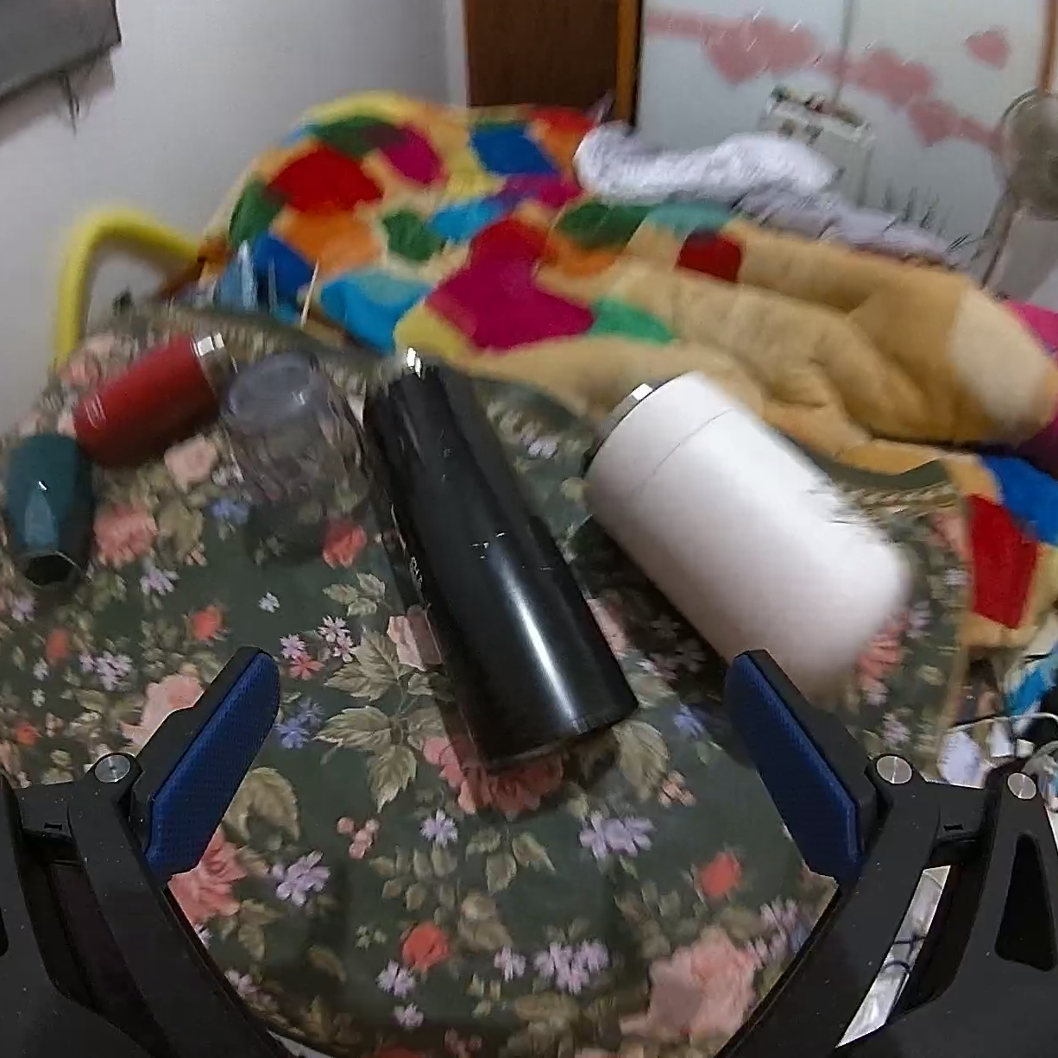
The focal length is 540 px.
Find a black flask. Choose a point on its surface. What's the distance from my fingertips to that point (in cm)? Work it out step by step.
Where the fingertips would meet: pixel (501, 654), depth ≈ 12.9 cm
Black flask: pixel (536, 677), depth ≈ 16.8 cm
Ahead = object depth - fingertip depth = 16.8 - 12.9 = 3.9 cm
Right of the fingertips ≈ 1.2 cm
Down from the fingertips ≈ 1.9 cm
Total distance = √(ahead² + right² + down²) = √(3.9² + 1.2² + 1.9²) = 4.5 cm
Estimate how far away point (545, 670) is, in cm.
16.9
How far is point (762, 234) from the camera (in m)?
0.526
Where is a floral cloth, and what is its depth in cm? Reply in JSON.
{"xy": [387, 896], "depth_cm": 17.5}
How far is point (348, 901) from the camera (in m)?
0.173
